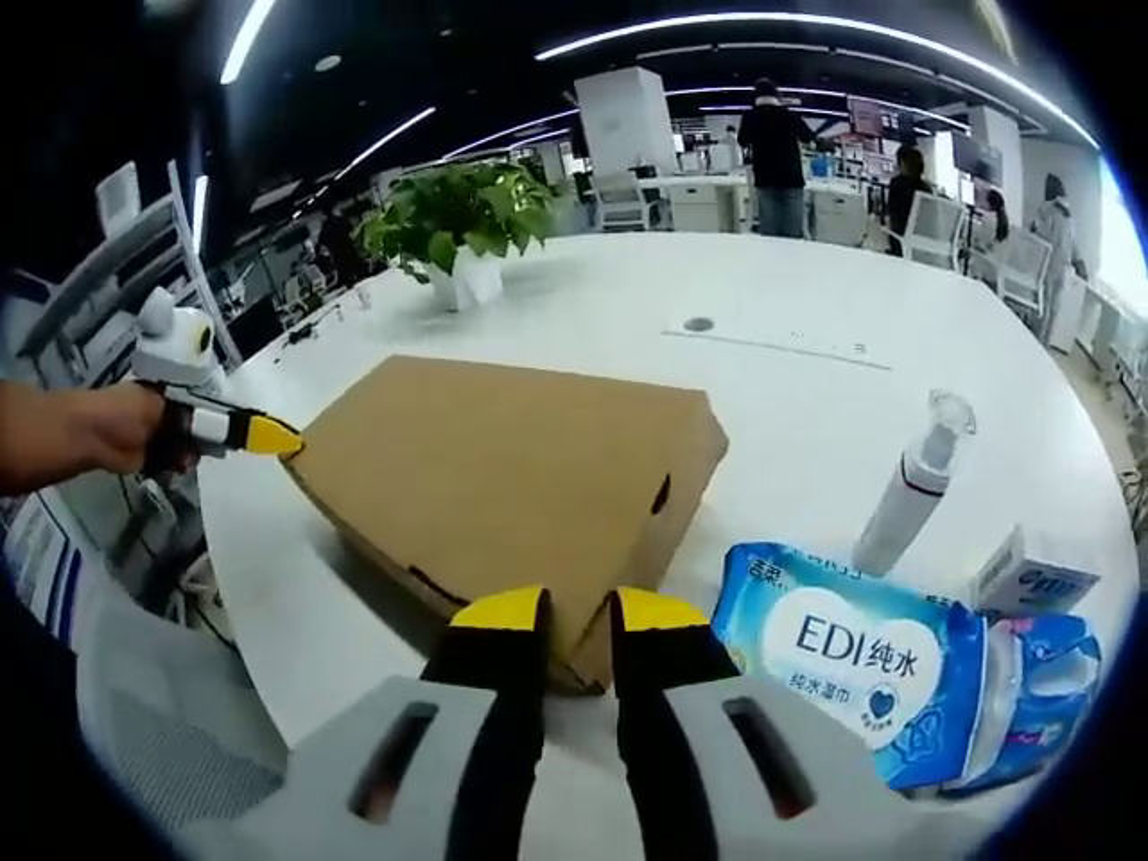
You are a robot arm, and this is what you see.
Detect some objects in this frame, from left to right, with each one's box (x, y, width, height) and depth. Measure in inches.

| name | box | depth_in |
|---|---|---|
| white chair | [278, 273, 29, 53] | 169.1 |
| white chair | [300, 264, 28, 30] | 173.1 |
| green potted plant | [357, 163, 195, 147] | 22.1 |
| white chair | [592, 172, 59, 61] | 114.7 |
| white cabinet | [667, 185, 61, 48] | 101.6 |

